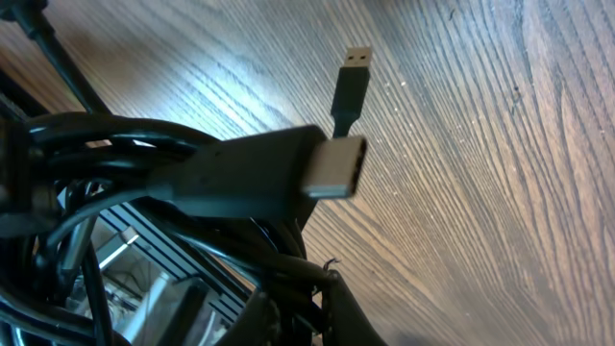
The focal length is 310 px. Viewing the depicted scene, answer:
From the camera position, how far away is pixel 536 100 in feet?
0.681

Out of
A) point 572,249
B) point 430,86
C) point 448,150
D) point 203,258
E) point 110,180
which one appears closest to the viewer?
point 110,180

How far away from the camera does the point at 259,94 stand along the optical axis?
0.244m

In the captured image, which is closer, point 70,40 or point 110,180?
point 110,180

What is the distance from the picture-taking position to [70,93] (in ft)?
0.916

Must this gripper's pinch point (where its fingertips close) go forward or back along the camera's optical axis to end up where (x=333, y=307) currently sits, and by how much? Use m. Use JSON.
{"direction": "back", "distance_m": 0.027}

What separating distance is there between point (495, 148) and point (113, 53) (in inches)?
12.07

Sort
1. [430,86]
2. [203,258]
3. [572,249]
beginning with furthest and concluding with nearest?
1. [203,258]
2. [572,249]
3. [430,86]

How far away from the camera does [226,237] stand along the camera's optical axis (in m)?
0.094

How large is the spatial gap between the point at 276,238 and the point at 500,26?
190mm

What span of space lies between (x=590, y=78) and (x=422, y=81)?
10.1 cm

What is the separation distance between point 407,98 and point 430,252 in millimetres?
163

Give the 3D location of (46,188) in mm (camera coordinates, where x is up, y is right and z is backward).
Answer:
(-5, -78, -92)

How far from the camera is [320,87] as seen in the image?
23.2cm

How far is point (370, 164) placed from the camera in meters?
0.262

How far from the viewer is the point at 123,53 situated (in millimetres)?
246

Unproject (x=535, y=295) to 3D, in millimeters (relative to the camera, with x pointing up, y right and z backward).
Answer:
(-124, 231, -315)

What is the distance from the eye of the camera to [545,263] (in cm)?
28.8

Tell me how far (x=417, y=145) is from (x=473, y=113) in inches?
1.75

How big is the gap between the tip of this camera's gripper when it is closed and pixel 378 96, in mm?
168

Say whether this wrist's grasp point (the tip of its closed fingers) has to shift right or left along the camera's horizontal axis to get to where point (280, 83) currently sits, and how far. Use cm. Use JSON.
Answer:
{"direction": "left", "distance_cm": 2.1}

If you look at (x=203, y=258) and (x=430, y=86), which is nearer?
(x=430, y=86)

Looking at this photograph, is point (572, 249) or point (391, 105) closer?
point (391, 105)

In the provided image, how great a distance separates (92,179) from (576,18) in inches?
9.91

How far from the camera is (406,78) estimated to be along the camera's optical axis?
21.6 cm

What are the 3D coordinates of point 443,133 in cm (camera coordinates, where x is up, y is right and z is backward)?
(3.0, 10.1, -23.3)

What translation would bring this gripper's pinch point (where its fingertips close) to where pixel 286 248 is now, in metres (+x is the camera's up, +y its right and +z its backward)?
(0.010, -0.006, -0.002)
